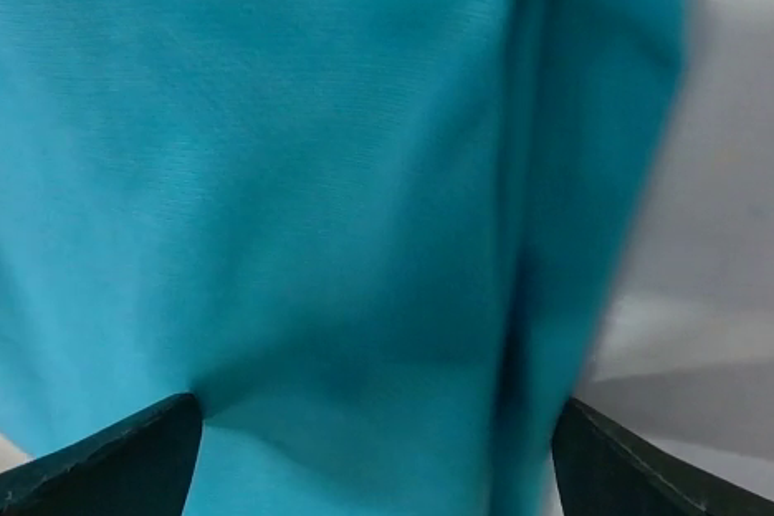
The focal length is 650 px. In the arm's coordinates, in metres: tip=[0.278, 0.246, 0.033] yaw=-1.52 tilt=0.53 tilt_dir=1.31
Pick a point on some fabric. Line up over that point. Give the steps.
Fabric: pixel (311, 184)
Where the gripper would land: (372, 412)
Error right in the picture ≈ -0.010 m
Error up in the picture ≈ 0.057 m
Picture right, in the arm's axes = (cos(yaw), sin(yaw)) = (cos(-1.52), sin(-1.52)) = (0.051, -0.999)
Picture up, in the arm's axes = (-sin(yaw), cos(yaw)) = (0.999, 0.051)
Move = error right × picture right + error up × picture up = -0.010 × (0.051, -0.999) + 0.057 × (0.999, 0.051) = (0.056, 0.013) m
New position = tip + move = (0.278, 0.246) + (0.056, 0.013) = (0.334, 0.259) m
Length of the move = √(0.056² + 0.013²) = 0.057 m
Lined up before moving (within 0.02 m)? 0.057 ≥ 0.02, so no
